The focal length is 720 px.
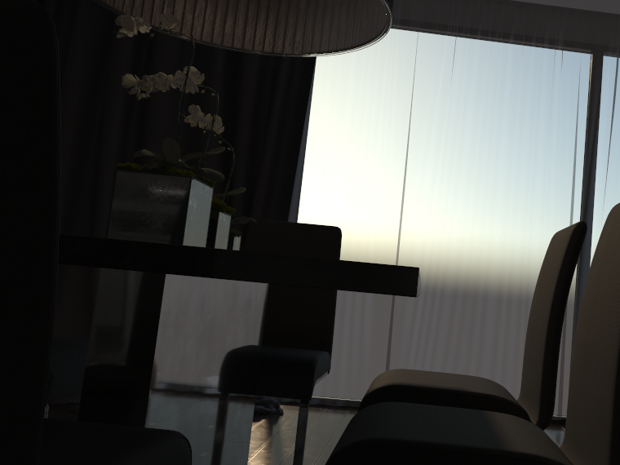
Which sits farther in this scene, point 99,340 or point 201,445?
point 201,445

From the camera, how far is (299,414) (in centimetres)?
234

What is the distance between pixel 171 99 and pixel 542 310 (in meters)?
3.06

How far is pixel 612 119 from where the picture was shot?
439 cm

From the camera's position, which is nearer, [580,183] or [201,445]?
[201,445]

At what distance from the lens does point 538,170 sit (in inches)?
175

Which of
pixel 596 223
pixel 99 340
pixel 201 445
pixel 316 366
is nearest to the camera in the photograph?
pixel 99 340

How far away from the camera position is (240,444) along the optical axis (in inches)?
82.2

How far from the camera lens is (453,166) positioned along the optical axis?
14.7 ft

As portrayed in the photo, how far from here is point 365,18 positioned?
6.06 feet

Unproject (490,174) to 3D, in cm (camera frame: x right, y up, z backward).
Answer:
(115, 37, -447)

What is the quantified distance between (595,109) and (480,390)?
10.5 feet

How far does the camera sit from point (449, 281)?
444 centimetres

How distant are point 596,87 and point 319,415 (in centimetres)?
272

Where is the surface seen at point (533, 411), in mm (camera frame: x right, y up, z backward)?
(596, -484, -1884)

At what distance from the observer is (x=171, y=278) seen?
140cm

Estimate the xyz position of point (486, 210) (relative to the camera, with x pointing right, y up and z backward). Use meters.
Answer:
(1.11, 0.14, -4.45)

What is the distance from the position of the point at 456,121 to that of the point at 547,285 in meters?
2.70

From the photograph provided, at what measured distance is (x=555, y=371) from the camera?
180cm

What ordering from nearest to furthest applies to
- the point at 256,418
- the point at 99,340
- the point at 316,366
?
the point at 99,340, the point at 316,366, the point at 256,418

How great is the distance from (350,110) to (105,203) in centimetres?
155

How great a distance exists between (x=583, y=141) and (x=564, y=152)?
0.15 metres
